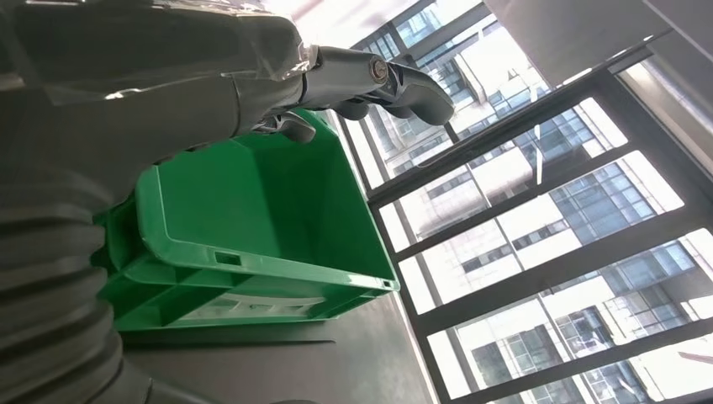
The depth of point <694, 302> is 207.9 centimetres.
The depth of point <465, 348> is 250.6 centimetres.
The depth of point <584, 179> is 240.9 centimetres.
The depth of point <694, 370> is 200.7 centimetres.
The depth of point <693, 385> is 199.9 centimetres.
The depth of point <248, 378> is 27.5 centimetres.
